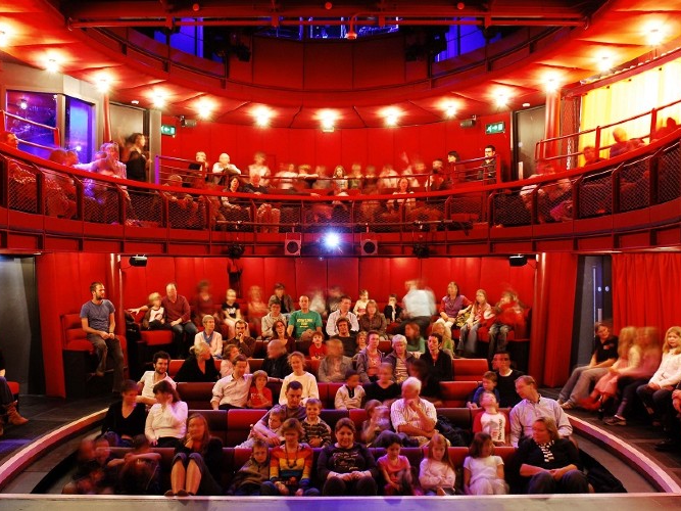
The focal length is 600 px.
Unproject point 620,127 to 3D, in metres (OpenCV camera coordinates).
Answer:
(5.22, -2.39, 11.40)

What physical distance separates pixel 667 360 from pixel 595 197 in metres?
2.48

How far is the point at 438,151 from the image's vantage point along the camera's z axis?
1595 centimetres

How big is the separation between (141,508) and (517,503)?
2918 mm

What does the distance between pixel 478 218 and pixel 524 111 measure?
4843mm

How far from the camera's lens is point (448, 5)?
1037cm

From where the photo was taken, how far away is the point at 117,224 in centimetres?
931

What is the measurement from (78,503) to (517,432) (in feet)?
13.0

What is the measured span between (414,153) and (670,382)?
10.8 meters

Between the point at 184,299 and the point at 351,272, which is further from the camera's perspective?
the point at 351,272

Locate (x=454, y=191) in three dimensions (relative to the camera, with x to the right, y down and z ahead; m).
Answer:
(2.05, -1.14, 10.87)

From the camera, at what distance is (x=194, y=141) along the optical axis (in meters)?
15.5

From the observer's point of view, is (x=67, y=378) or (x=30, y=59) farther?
(x=30, y=59)

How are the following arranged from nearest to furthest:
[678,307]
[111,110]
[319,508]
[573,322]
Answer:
[319,508], [678,307], [573,322], [111,110]

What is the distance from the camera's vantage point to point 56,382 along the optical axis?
8.07 meters

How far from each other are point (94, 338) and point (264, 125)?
31.5ft

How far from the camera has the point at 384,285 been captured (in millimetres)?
12042

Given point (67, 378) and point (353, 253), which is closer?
point (67, 378)

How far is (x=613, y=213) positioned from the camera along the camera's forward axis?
24.8 ft

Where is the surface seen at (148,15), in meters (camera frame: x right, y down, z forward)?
(-3.24, -4.04, 10.09)

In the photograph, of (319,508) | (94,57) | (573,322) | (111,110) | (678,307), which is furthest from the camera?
(111,110)

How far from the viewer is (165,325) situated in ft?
30.4

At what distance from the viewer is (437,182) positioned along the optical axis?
40.9 feet
